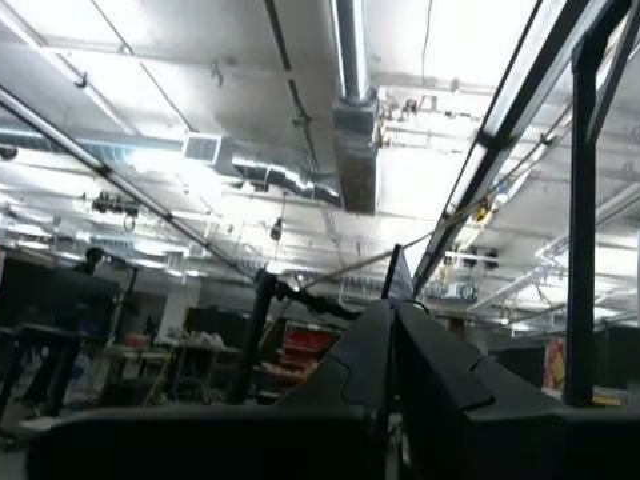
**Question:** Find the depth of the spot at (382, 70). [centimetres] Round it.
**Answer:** 272 cm

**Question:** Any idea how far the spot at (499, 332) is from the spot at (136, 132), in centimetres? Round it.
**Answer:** 454 cm

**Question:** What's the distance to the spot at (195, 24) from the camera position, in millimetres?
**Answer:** 2738 mm

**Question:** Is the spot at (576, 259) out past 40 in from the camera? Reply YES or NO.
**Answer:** NO

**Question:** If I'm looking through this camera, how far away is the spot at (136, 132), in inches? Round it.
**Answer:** 154 in

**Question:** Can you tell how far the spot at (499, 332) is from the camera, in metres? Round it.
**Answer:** 5.18 m

